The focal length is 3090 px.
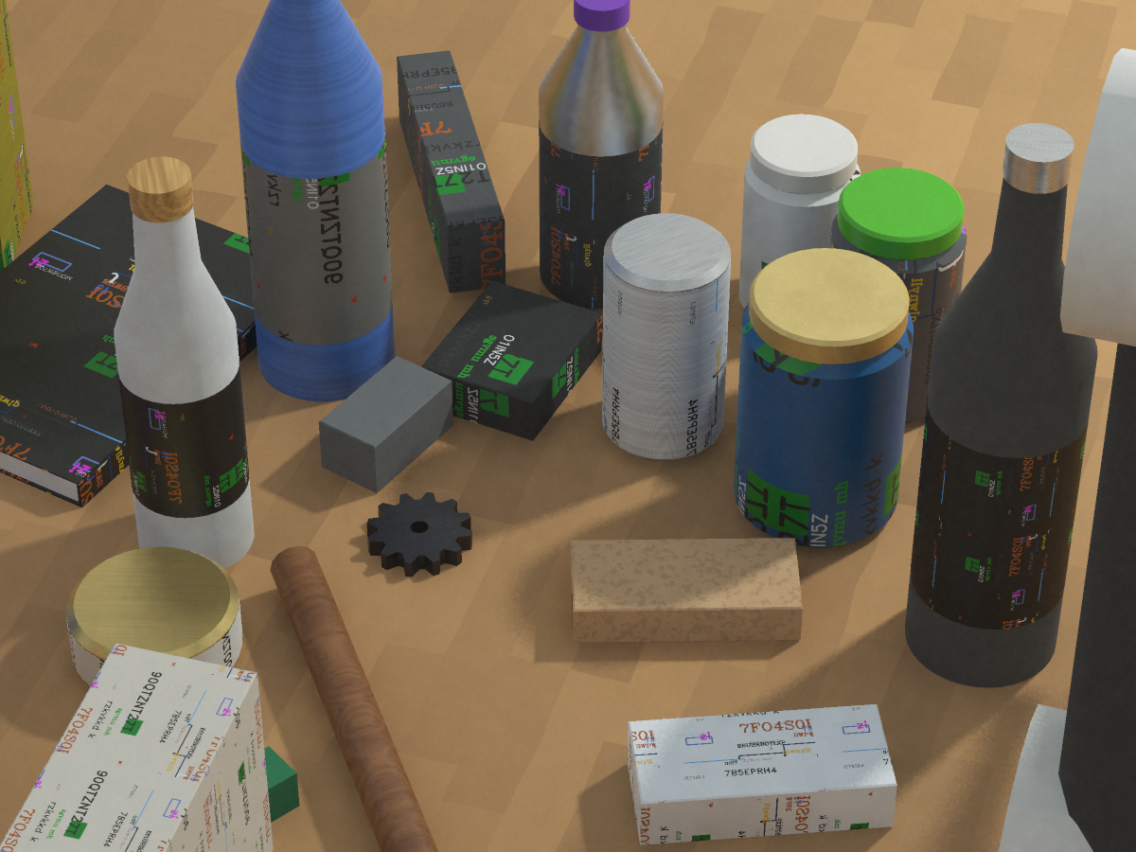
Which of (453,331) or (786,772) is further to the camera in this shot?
(453,331)

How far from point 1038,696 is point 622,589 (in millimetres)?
212

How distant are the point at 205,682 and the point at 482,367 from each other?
0.48 metres

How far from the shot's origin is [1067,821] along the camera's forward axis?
50.15 inches

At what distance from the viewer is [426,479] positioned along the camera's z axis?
5.400 feet

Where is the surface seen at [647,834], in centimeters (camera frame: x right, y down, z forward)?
(3.7, 19.1, 144.3)

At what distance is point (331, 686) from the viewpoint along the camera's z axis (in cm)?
149.5

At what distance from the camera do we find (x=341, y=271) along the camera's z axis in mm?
1640

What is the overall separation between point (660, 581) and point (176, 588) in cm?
24.1

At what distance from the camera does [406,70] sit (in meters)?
1.86

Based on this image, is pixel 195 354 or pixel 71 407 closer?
pixel 195 354

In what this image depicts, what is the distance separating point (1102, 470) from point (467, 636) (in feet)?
1.58

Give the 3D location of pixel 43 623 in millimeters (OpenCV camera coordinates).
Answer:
(-265, 100, 1562)

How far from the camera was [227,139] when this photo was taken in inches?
74.24

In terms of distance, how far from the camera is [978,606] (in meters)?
1.49

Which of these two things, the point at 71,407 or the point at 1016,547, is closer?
the point at 1016,547

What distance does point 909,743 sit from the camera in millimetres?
1498
